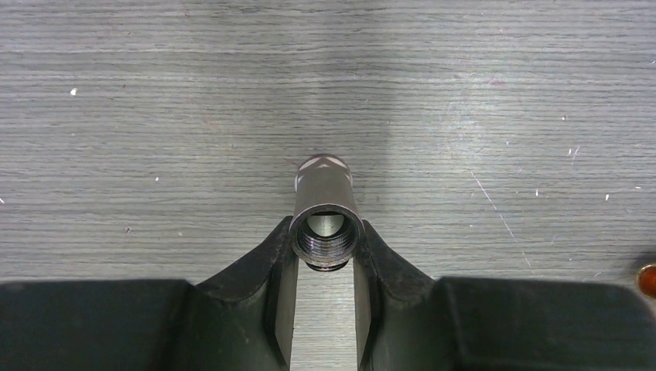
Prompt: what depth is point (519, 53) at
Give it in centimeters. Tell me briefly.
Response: Depth: 12.7 centimeters.

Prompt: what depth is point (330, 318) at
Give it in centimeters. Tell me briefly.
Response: Depth: 19.2 centimeters.

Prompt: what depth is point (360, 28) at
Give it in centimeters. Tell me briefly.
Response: Depth: 12.3 centimeters.

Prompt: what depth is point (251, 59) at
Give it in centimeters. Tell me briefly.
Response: Depth: 12.7 centimeters.

